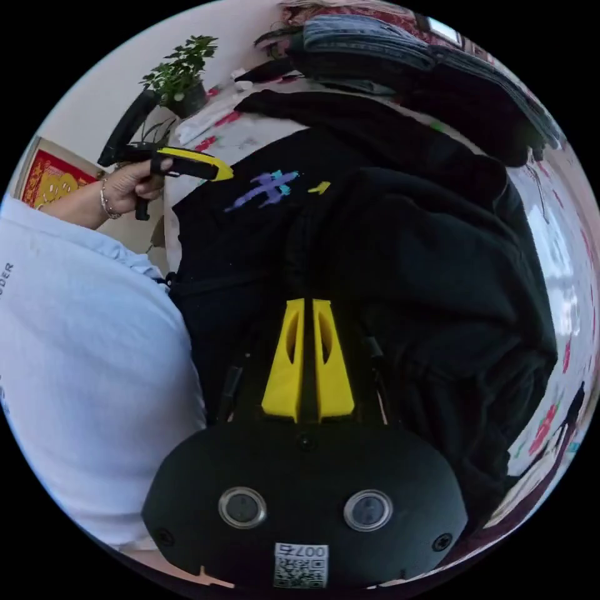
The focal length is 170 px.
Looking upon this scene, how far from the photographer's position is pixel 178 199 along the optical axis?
189 millimetres

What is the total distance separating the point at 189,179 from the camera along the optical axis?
19.6cm
